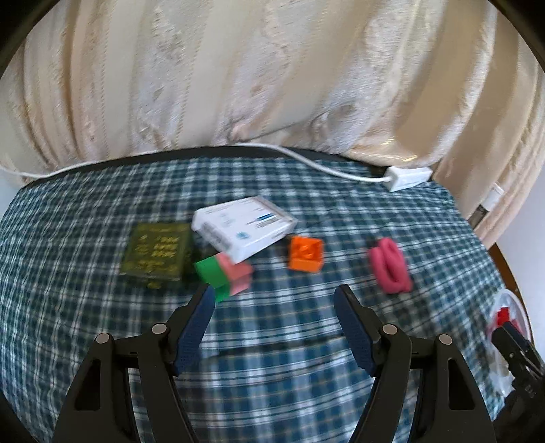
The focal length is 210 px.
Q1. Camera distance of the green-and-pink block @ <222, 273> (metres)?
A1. 0.175 metres

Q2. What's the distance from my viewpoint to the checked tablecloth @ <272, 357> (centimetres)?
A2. 15.8 centimetres

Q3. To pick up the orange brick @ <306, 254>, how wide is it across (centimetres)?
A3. 3.8 centimetres

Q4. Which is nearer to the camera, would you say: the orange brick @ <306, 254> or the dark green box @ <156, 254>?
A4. The dark green box

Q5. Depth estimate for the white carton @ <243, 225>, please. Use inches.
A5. 7.7 inches

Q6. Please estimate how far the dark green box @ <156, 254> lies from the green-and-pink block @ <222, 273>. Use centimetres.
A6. 6.9 centimetres

